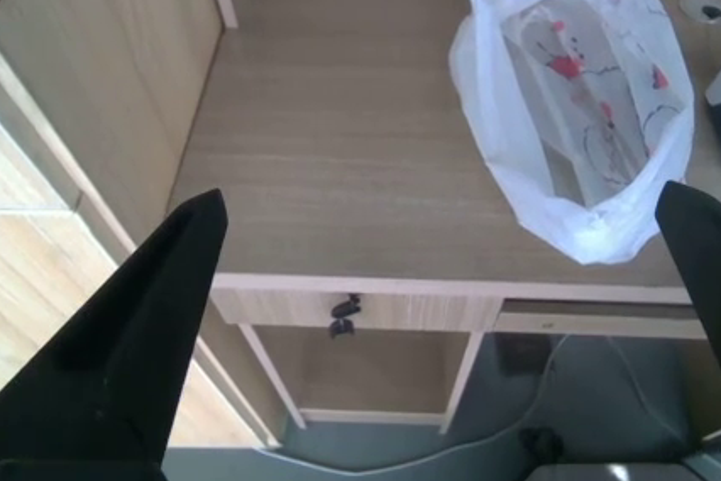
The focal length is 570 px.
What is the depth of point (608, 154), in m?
0.522
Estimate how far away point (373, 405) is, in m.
1.022
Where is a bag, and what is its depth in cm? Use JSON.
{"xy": [569, 75], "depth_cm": 59.9}
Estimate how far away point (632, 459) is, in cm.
106.0
